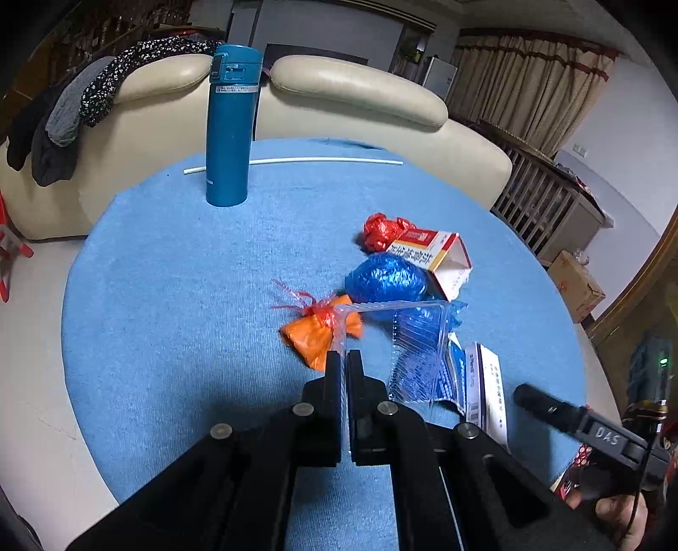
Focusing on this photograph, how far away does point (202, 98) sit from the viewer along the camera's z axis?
0.504 m

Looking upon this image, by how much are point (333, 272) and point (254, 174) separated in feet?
0.881

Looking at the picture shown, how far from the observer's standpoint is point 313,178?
446mm

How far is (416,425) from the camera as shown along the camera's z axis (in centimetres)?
6.9

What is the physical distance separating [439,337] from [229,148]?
0.322 metres

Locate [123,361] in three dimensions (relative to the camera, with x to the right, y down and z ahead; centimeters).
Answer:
(-17.8, 5.9, 15.5)

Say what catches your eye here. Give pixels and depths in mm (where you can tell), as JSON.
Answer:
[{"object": "white rod", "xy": [321, 159], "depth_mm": 526}, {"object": "blue flask", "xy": [231, 127], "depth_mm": 259}, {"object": "open red-and-white carton", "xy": [441, 259], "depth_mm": 225}, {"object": "clear plastic tray", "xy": [407, 335]}, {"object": "cream sofa", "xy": [360, 89], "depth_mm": 528}, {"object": "crumpled blue bag", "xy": [385, 279], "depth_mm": 221}]

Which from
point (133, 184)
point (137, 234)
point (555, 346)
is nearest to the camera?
point (137, 234)

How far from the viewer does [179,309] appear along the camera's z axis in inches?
8.12

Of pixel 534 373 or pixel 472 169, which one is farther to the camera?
pixel 472 169

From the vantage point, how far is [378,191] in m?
0.472

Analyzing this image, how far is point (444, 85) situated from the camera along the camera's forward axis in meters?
3.080

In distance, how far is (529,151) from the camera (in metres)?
1.449

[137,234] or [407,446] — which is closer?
[407,446]

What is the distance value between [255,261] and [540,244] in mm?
2068

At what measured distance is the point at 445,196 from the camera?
22.36 inches

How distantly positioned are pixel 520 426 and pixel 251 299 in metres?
0.306

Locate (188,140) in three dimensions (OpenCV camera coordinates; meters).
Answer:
(-0.433, -0.436, 0.572)
